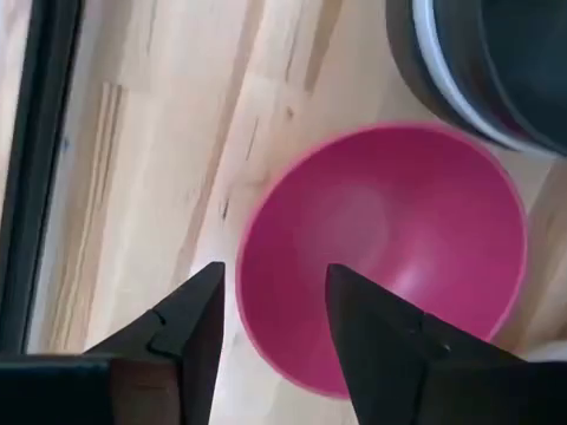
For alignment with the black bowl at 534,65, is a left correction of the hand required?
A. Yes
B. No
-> B. No
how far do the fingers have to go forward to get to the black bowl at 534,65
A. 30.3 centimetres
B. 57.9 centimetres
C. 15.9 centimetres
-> C. 15.9 centimetres
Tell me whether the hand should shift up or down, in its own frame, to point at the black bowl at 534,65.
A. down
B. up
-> B. up
